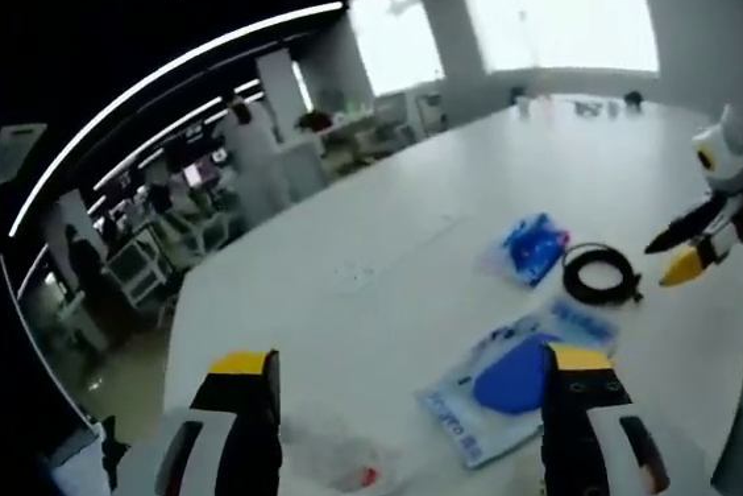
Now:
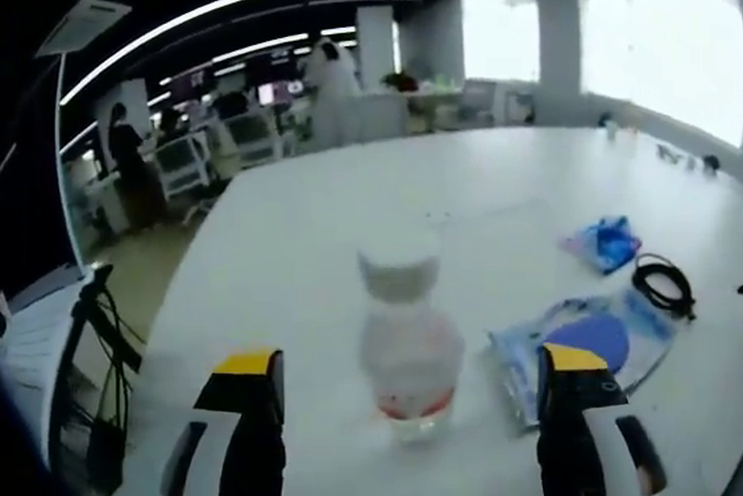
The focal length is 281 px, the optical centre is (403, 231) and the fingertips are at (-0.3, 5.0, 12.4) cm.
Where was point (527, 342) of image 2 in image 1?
[458, 389]
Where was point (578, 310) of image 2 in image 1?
[506, 339]
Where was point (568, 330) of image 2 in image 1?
[496, 368]
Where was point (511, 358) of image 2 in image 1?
[443, 411]
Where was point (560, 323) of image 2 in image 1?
[489, 361]
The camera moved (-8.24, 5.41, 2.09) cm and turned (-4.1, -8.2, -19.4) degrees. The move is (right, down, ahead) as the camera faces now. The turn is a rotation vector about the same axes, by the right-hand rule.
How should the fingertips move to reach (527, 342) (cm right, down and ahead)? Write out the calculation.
In image 1: (458, 389)
Lens distortion: too large to triangulate
Depth ≈ 23.7 cm
Right of the camera ≈ 12.0 cm
Down from the camera ≈ 10.7 cm
From the fingertips = (right, down, depth) - fingertips = (12.0, 10.7, 23.7) - (-0.3, 5.0, 12.4) = (12.3, 5.7, 11.3) cm
Is that point where the fingertips would close? no
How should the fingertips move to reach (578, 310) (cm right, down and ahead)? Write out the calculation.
In image 1: (506, 339)
Lens distortion: too large to triangulate
Depth ≈ 26.2 cm
Right of the camera ≈ 19.7 cm
Down from the camera ≈ 8.9 cm
From the fingertips = (right, down, depth) - fingertips = (19.7, 8.9, 26.2) - (-0.3, 5.0, 12.4) = (20.0, 3.9, 13.8) cm
Is that point where the fingertips would close? no
